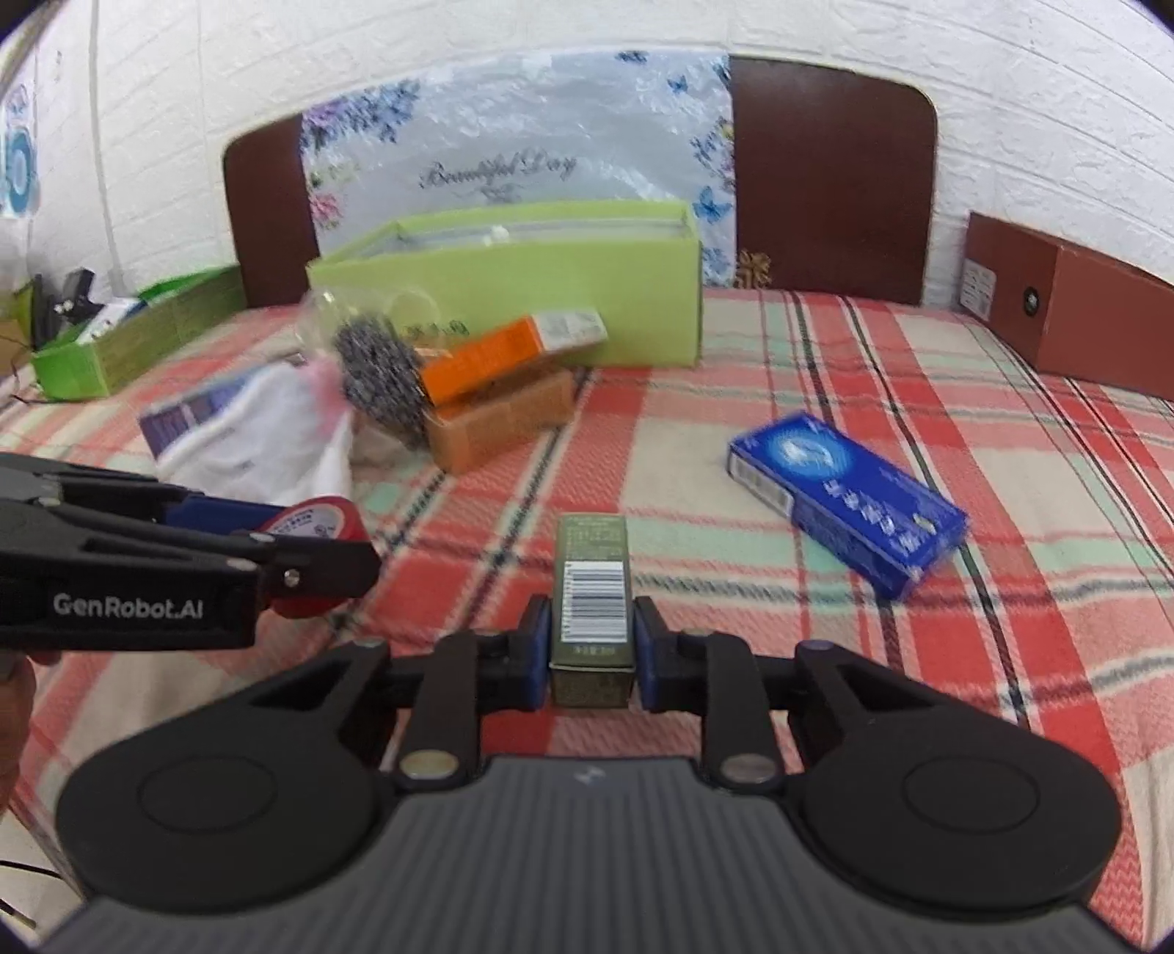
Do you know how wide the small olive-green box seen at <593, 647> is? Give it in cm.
1.8cm
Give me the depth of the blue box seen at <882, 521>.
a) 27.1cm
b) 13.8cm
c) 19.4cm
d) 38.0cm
c
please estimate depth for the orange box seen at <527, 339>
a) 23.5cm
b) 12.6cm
a
